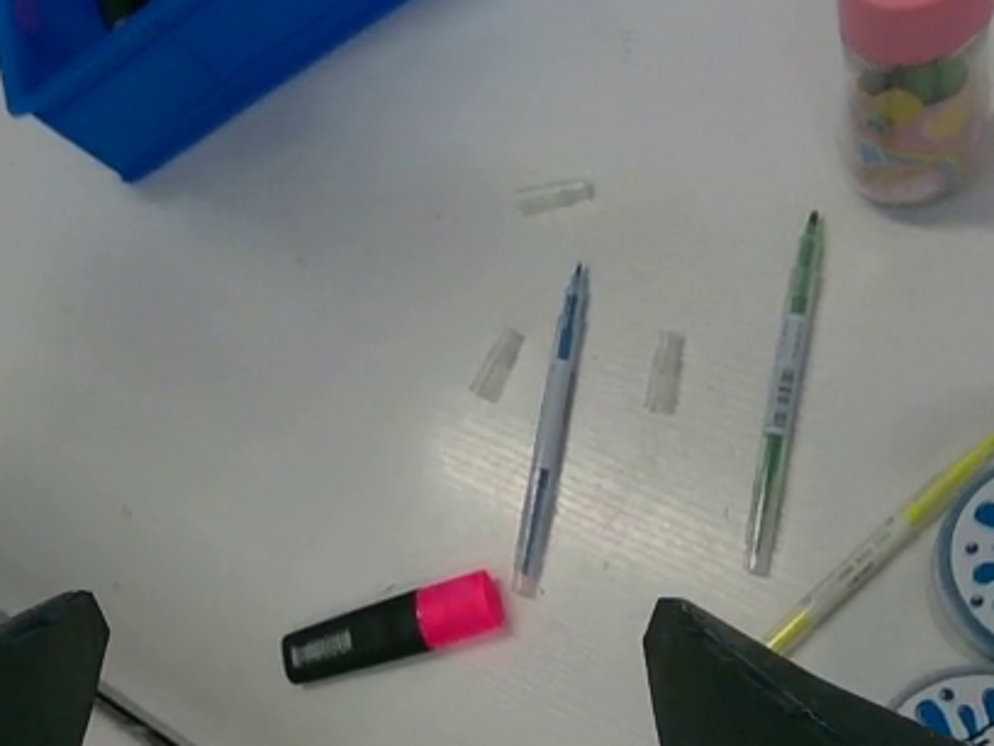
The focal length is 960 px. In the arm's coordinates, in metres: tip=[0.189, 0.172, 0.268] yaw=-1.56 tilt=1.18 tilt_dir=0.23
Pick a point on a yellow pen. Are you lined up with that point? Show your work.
Yellow pen: at (897, 525)
Going straight down, the gripper lands at: (695, 697)
Offset right in the picture ≈ 0.077 m
Offset up in the picture ≈ 0.058 m
Picture right, in the arm's axes = (cos(yaw), sin(yaw)) = (cos(-1.56), sin(-1.56)) = (0.011, -1.000)
Picture up, in the arm's axes = (-sin(yaw), cos(yaw)) = (1.000, 0.011)
Move = offset right × picture right + offset up × picture up = 0.077 × (0.011, -1.000) + 0.058 × (1.000, 0.011) = (0.059, -0.076) m
Target = tip + move = (0.189, 0.172) + (0.059, -0.076) = (0.248, 0.096) m
Length of the move = √(0.059² + (-0.076)²) = 0.096 m
Lined up (within 0.02 m)? 0.096 ≥ 0.02, so no
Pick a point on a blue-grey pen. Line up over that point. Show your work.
Blue-grey pen: at (576, 301)
Going straight down, the gripper lands at: (695, 697)
Offset right in the picture ≈ -0.038 m
Offset up in the picture ≈ 0.169 m
Picture right, in the arm's axes = (cos(yaw), sin(yaw)) = (cos(-1.56), sin(-1.56)) = (0.011, -1.000)
Picture up, in the arm's axes = (-sin(yaw), cos(yaw)) = (1.000, 0.011)
Move = offset right × picture right + offset up × picture up = -0.038 × (0.011, -1.000) + 0.169 × (1.000, 0.011) = (0.169, 0.040) m
Target = tip + move = (0.189, 0.172) + (0.169, 0.040) = (0.358, 0.212) m
Length of the move = √(0.169² + 0.040²) = 0.174 m
Lined up to begin with (within 0.02 m)? 0.174 ≥ 0.02, so no
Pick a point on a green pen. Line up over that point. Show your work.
Green pen: at (805, 281)
Going straight down, the gripper lands at: (695, 697)
Offset right in the picture ≈ 0.055 m
Offset up in the picture ≈ 0.157 m
Picture right, in the arm's axes = (cos(yaw), sin(yaw)) = (cos(-1.56), sin(-1.56)) = (0.011, -1.000)
Picture up, in the arm's axes = (-sin(yaw), cos(yaw)) = (1.000, 0.011)
Move = offset right × picture right + offset up × picture up = 0.055 × (0.011, -1.000) + 0.157 × (1.000, 0.011) = (0.158, -0.053) m
Target = tip + move = (0.189, 0.172) + (0.158, -0.053) = (0.347, 0.119) m
Length of the move = √(0.158² + (-0.053)²) = 0.167 m
Lined up to begin with (within 0.02 m)? 0.167 ≥ 0.02, so no
